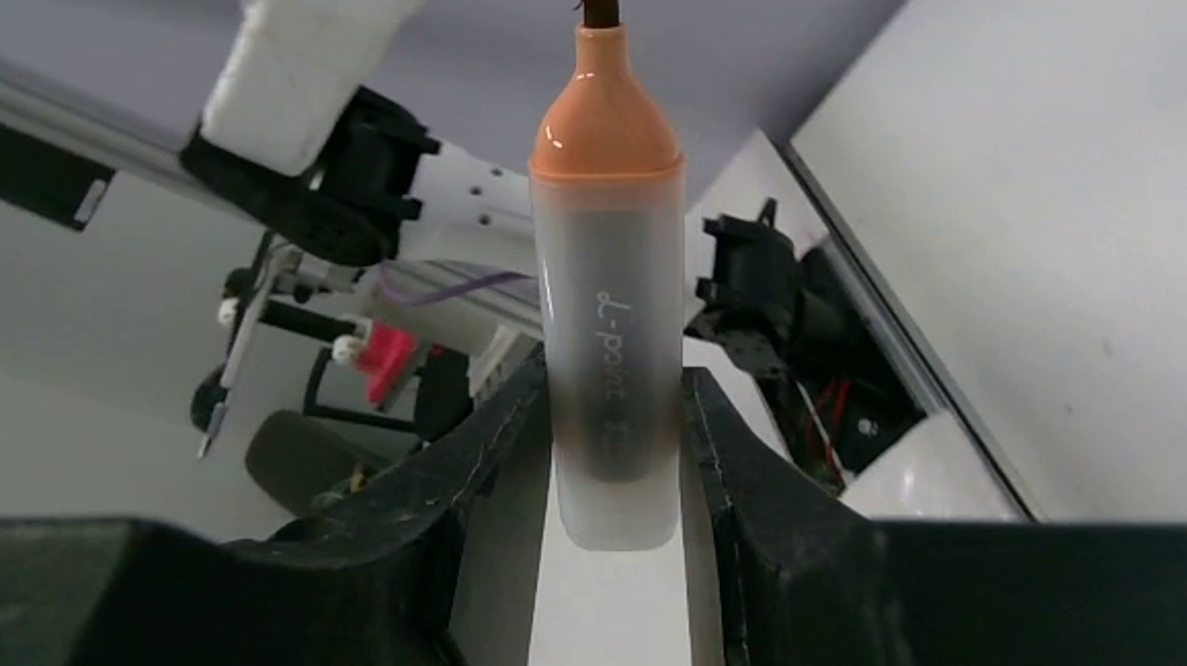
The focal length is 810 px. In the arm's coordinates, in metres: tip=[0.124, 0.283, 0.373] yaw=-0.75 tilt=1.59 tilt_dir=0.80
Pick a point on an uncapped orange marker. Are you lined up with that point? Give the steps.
Uncapped orange marker: at (609, 306)
Going straight down, the gripper lands: below the image
Error right in the image ≈ 0.020 m
Error up in the image ≈ -0.002 m
Image right, in the arm's axes = (cos(yaw), sin(yaw)) = (cos(-0.75), sin(-0.75)) = (0.732, -0.682)
Image up, in the arm's axes = (-sin(yaw), cos(yaw)) = (0.682, 0.732)
Move = error right × image right + error up × image up = 0.020 × (0.732, -0.682) + (-0.002) × (0.682, 0.732) = (0.013, -0.015) m
New position = tip + move = (0.124, 0.283) + (0.013, -0.015) = (0.137, 0.268) m
Distance to move = √(0.013² + (-0.015)²) = 0.01985 m
Lined up (within 0.02 m)? 0.01985 < 0.02, so yes
